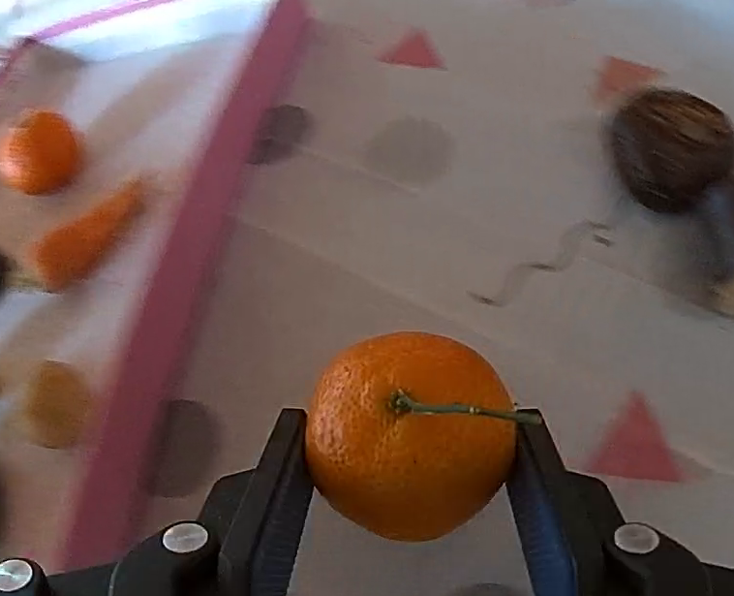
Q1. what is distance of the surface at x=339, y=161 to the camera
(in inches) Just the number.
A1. 8.2

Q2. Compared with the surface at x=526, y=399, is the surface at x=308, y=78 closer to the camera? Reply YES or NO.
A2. NO

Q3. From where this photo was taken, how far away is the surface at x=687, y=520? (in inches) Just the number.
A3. 5.0

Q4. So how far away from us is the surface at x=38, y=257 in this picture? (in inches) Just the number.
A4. 7.7

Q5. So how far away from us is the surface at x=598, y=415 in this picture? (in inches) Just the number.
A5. 5.8

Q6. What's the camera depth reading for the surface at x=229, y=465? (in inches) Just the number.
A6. 6.5

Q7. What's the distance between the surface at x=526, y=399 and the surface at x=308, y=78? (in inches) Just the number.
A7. 6.2

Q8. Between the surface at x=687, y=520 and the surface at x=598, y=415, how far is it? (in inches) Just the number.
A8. 1.5

